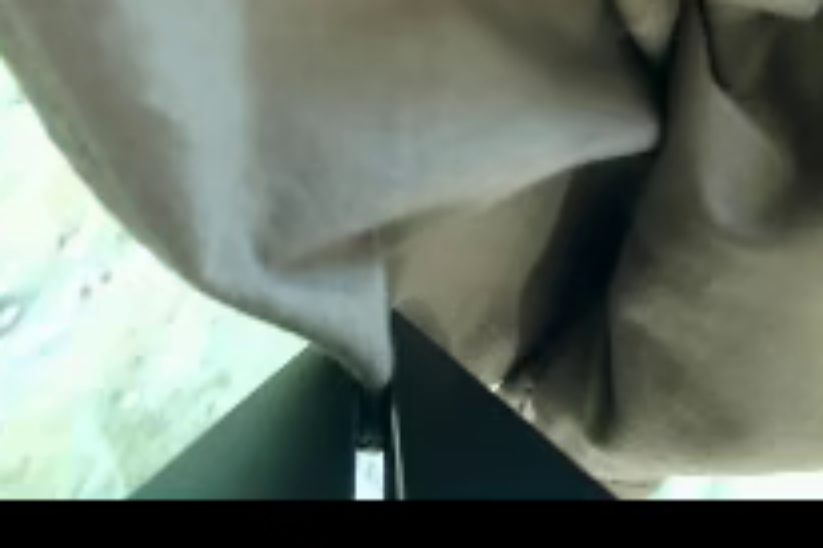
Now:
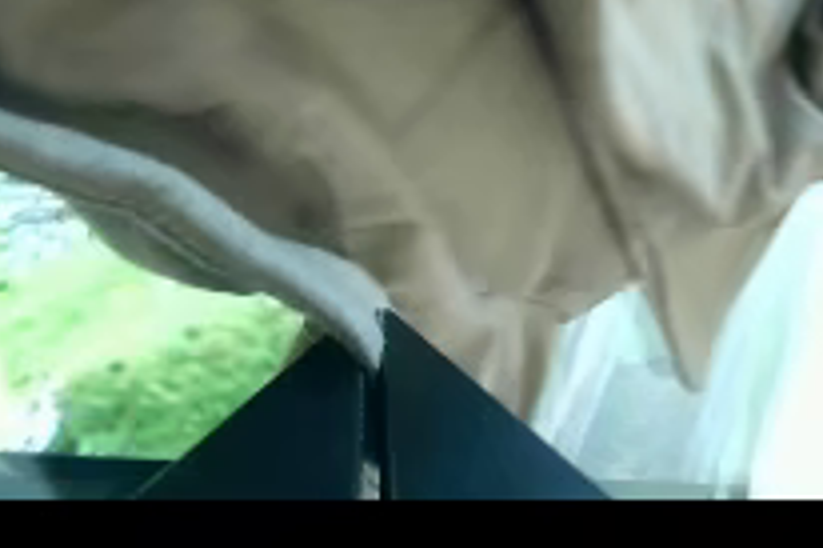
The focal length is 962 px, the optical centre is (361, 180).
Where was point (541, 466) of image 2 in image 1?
on the gripper
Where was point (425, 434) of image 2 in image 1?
on the gripper
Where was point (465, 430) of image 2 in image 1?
on the gripper
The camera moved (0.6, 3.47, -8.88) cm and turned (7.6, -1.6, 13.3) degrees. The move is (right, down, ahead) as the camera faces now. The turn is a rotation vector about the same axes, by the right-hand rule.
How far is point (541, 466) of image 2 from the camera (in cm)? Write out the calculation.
Match in image 1: it moves with the camera, so can't triangulate
Estimated depth ≈ 10.7 cm
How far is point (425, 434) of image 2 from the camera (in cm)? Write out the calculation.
Match in image 1: it moves with the camera, so can't triangulate
Estimated depth ≈ 11.5 cm
